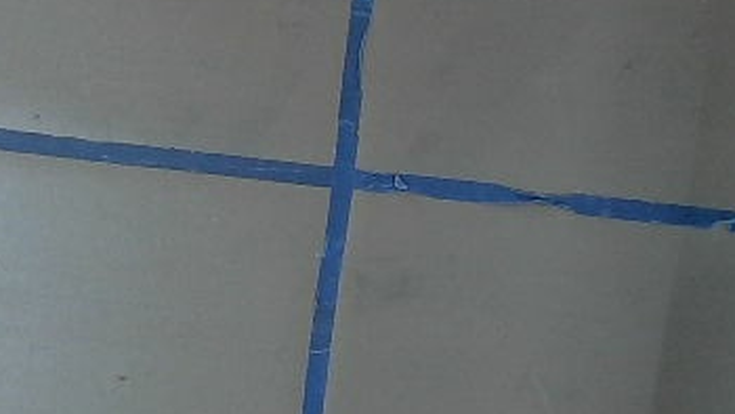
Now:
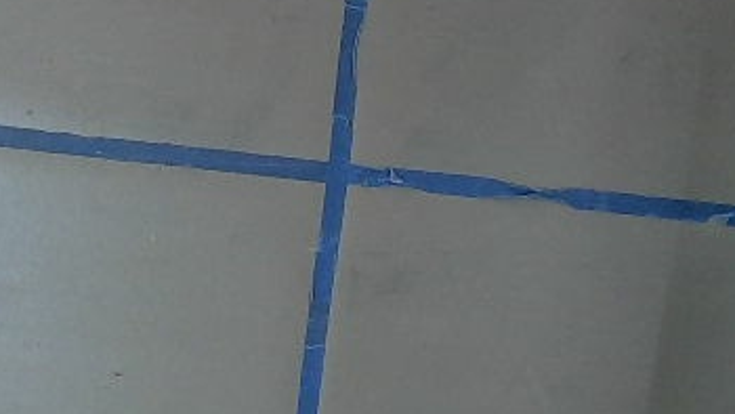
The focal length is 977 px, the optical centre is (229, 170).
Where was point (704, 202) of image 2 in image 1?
[708, 209]
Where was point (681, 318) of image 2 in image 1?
[684, 324]
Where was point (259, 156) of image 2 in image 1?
[264, 161]
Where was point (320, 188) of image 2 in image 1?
[325, 193]
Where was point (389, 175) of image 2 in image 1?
[394, 180]
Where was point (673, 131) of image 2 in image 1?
[676, 137]
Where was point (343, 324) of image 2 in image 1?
[348, 329]
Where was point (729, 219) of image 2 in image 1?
[733, 225]
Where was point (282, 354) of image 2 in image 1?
[287, 358]
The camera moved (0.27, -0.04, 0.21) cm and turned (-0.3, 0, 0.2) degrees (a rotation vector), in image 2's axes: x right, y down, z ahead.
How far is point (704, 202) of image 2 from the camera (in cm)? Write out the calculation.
Same point in image 1: (708, 209)
Lens distortion: small
Corrected for the turn = (708, 209) rotated by (0.3, 0, -0.2) degrees = (708, 202)
Disparity in x = 708 − 704 = 4 px, too small to triangulate
Estimated depth ≈ 45.4 cm
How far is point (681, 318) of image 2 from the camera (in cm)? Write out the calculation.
Same point in image 1: (684, 324)
Lens distortion: small
Corrected for the turn = (684, 324) rotated by (0.3, 0, -0.2) degrees = (684, 317)
Disparity in x = 684 − 681 = 3 px, too small to triangulate
Estimated depth ≈ 46.2 cm
